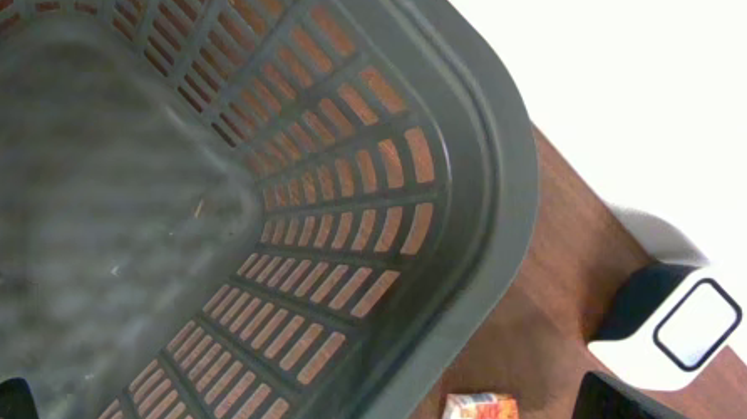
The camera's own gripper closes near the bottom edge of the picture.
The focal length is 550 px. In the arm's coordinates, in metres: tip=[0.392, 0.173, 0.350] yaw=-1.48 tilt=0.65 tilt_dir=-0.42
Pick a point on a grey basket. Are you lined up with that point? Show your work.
Grey basket: pixel (183, 215)
Where the gripper would land if lowered vertically: (151, 299)
Offset right in the image ≈ 0.021 m
Offset up in the image ≈ 0.064 m
Image right, in the arm's axes = (cos(yaw), sin(yaw)) = (cos(-1.48), sin(-1.48)) = (0.091, -0.996)
Image up, in the arm's axes = (-sin(yaw), cos(yaw)) = (0.996, 0.091)
Move = offset right × image right + offset up × image up = 0.021 × (0.091, -0.996) + 0.064 × (0.996, 0.091) = (0.066, -0.015) m
New position = tip + move = (0.392, 0.173) + (0.066, -0.015) = (0.458, 0.158) m
Distance to move = √(0.066² + (-0.015)²) = 0.068 m
Lined up (within 0.02 m)? 0.068 ≥ 0.02, so no
